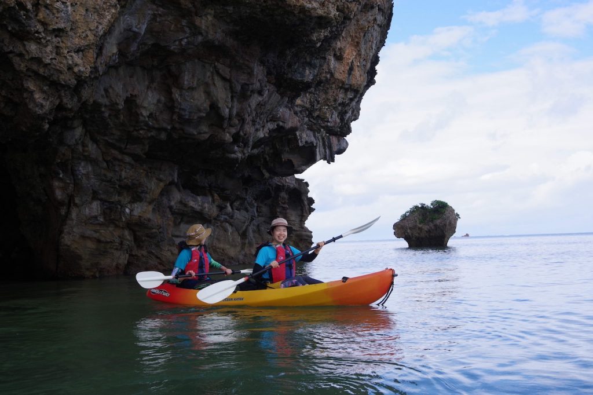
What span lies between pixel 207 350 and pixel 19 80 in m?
6.40

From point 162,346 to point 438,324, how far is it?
3553 mm

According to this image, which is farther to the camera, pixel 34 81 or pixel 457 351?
pixel 34 81

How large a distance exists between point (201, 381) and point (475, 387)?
7.24 feet

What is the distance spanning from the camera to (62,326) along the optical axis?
7.25 metres

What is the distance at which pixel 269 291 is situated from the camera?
857cm

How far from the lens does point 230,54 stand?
1277 centimetres

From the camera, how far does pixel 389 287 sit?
27.4ft

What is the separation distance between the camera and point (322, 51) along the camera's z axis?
14477mm

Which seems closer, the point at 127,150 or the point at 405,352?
the point at 405,352

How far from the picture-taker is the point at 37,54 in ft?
28.5

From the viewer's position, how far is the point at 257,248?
8898mm

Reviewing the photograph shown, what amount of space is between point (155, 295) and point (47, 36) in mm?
5051

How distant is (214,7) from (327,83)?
28.3 feet

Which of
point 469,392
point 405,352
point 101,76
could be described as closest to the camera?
point 469,392

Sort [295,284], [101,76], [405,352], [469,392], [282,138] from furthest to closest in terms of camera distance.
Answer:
[282,138] → [101,76] → [295,284] → [405,352] → [469,392]

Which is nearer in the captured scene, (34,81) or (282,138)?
(34,81)

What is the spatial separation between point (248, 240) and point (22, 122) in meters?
14.0

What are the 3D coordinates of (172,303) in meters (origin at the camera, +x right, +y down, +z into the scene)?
(-2.34, 1.99, 9.68)

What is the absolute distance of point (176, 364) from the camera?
15.8 feet

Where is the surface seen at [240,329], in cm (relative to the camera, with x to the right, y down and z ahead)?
(-73, 173, 674)

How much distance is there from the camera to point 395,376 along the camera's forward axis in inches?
172

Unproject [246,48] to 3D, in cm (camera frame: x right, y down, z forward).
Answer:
(-125, -377, 1300)
